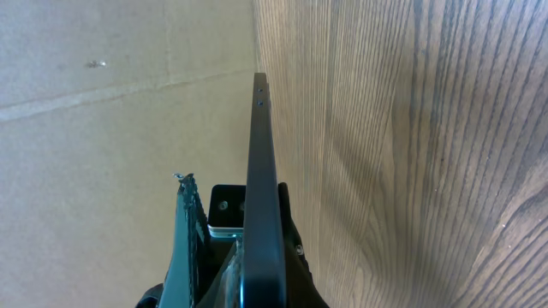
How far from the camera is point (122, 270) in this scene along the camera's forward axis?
1.577ft

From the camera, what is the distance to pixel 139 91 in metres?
0.380

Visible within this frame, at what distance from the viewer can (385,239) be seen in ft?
1.183

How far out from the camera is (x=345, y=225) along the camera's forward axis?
42.2 centimetres

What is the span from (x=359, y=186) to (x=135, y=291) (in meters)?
0.452

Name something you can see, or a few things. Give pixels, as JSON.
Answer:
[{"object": "phone", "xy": [261, 172]}]

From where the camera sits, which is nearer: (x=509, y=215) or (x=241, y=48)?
(x=509, y=215)

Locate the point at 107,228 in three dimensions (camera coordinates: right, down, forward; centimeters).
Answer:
(-25.7, 12.0, 43.3)

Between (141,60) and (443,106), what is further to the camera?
(141,60)

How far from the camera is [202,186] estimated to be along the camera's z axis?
0.509 meters

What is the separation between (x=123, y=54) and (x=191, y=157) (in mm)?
187

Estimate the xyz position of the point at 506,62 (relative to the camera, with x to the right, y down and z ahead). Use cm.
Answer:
(16.7, -6.4, 19.6)

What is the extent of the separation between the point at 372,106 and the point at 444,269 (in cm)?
19.6

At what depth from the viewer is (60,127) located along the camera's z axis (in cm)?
34.2

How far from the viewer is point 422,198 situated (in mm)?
293

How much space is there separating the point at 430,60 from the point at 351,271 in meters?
0.349

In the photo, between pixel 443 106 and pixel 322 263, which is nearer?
pixel 443 106

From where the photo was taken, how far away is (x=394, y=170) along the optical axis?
0.311 metres
